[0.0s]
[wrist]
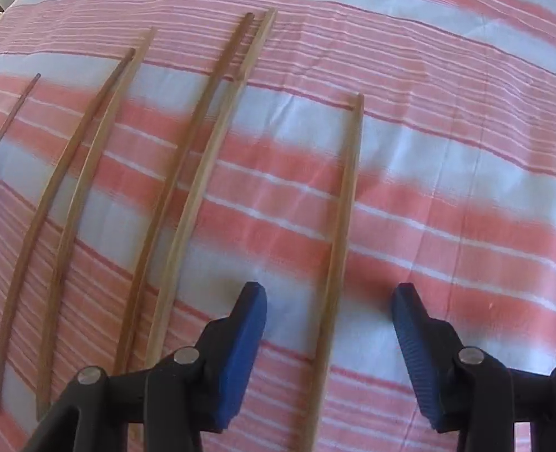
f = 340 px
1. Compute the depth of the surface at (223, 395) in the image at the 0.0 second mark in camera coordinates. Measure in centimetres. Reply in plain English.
The camera sees the surface at (223, 395) in the image at the 0.0 second mark at a depth of 7.3 cm.
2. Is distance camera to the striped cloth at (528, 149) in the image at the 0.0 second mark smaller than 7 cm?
no
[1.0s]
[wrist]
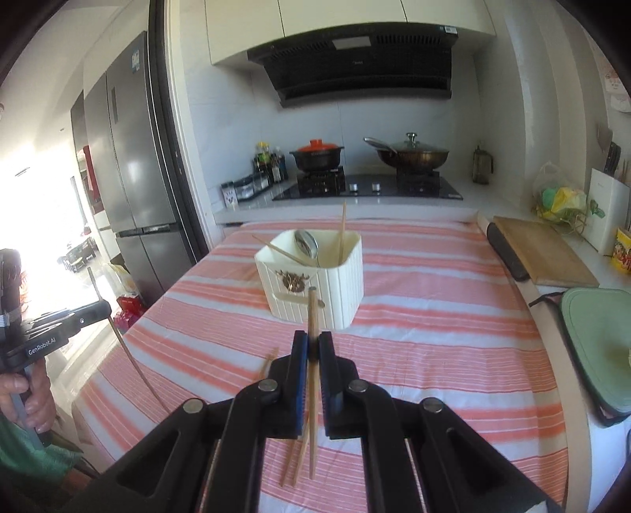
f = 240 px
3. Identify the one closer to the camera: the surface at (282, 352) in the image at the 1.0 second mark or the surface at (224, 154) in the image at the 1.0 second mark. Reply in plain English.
Of the surface at (282, 352) in the image at the 1.0 second mark and the surface at (224, 154) in the image at the 1.0 second mark, the one in front from the camera's view is the surface at (282, 352) in the image at the 1.0 second mark.
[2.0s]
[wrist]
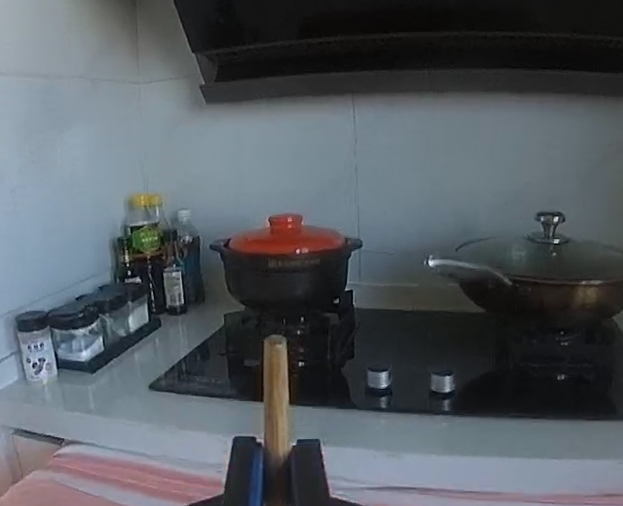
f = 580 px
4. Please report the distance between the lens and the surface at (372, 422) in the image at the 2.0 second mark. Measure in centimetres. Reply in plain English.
From the look of it, the surface at (372, 422) in the image at the 2.0 second mark is 70.0 cm from the camera.
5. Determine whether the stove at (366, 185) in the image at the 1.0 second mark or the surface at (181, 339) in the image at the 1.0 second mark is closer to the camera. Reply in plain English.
Of the two, the stove at (366, 185) in the image at the 1.0 second mark and the surface at (181, 339) in the image at the 1.0 second mark, the one nearest the camera is the surface at (181, 339) in the image at the 1.0 second mark.
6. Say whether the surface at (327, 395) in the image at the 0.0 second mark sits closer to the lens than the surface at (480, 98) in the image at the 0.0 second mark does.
yes
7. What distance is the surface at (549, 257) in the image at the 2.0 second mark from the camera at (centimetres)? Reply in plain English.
The estimated depth of the surface at (549, 257) in the image at the 2.0 second mark from the camera is 79.2 cm.
